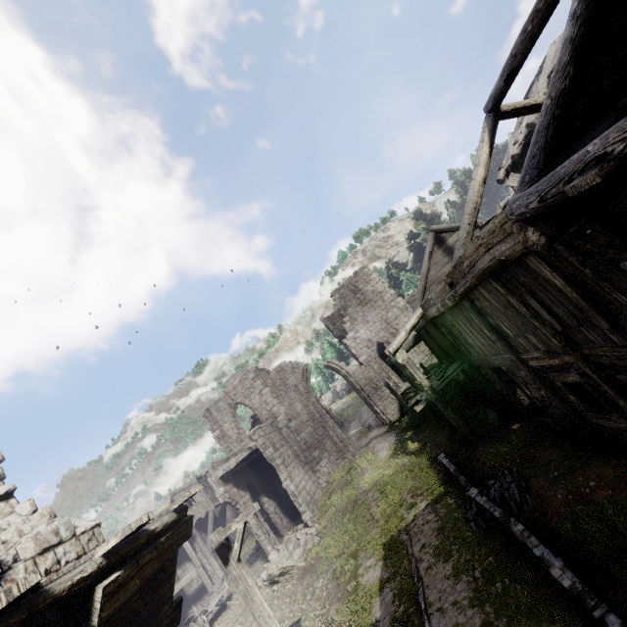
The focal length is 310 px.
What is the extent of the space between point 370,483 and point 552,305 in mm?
14368

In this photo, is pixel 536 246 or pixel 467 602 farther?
pixel 467 602

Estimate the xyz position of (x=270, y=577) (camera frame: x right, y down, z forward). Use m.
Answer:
(-2.07, 12.84, 15.24)

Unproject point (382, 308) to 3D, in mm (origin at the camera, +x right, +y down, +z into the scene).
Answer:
(5766, -450, 26172)

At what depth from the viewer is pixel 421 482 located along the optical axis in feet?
42.5

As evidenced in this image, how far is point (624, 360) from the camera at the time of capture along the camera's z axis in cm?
527

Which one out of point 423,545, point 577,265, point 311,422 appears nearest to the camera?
point 577,265

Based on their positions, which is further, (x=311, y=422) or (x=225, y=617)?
(x=311, y=422)

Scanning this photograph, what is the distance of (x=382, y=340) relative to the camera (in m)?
25.6

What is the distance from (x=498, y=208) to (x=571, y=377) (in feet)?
21.2

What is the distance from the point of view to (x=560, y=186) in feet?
12.9

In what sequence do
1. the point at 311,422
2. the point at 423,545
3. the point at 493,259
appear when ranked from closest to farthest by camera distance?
the point at 493,259 → the point at 423,545 → the point at 311,422

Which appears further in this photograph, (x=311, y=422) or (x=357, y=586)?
(x=311, y=422)

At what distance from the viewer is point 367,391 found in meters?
24.9

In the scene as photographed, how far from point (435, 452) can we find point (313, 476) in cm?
1187

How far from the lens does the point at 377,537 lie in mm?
11914

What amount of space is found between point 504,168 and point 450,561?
2459cm

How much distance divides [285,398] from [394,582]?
674 inches

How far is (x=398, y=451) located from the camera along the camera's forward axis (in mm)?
17047

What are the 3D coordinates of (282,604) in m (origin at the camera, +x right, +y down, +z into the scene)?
(-1.32, 12.48, 13.42)

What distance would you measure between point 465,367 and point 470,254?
297 inches

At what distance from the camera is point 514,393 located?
11.2m

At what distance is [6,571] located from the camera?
5.33 meters
